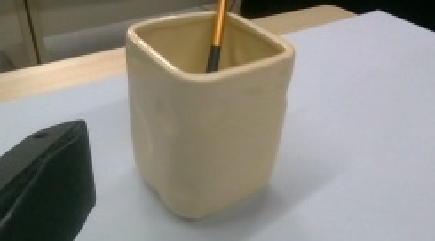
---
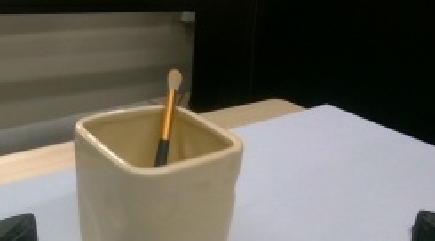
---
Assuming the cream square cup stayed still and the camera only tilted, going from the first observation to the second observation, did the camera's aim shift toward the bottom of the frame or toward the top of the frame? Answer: Toward the top of the frame.
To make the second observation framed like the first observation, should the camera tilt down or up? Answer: Down.
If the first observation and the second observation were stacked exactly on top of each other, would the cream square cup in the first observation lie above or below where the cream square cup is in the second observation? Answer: Above.
